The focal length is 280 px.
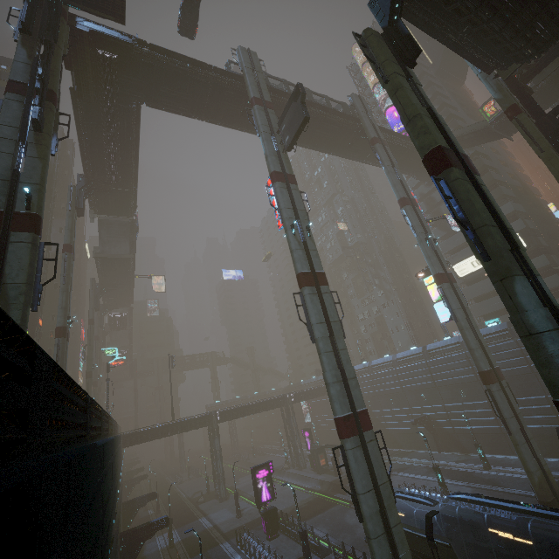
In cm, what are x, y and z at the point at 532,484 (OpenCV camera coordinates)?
(1842, 1492, 2036)

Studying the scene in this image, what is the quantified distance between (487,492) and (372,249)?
5055 centimetres

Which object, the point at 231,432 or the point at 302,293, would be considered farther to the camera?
the point at 231,432

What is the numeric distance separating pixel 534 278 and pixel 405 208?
22355mm

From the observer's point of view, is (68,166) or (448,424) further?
(68,166)

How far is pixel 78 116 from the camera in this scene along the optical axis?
93.0 ft

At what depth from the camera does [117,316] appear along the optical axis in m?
64.3

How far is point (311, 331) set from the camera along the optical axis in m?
17.5

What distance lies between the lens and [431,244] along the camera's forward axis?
2792 cm

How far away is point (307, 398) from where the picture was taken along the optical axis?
52219mm

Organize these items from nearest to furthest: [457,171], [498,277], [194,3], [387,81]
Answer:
[498,277], [457,171], [387,81], [194,3]

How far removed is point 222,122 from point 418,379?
44048mm

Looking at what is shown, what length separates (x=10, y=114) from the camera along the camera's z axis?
1476 centimetres

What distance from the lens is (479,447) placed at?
3062 centimetres

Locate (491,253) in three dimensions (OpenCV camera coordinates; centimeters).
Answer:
(684, -83, 903)

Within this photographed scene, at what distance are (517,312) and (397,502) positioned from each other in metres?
18.8

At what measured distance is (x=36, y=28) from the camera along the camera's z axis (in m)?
18.1

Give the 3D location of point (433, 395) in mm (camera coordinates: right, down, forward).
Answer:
(22252, 16705, 40344)

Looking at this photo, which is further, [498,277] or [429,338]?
[429,338]

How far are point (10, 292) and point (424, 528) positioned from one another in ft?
79.6

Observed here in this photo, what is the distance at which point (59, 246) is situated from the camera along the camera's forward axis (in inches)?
2121

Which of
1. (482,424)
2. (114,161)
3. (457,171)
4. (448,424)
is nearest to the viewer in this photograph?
(457,171)

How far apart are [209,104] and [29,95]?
17327 mm
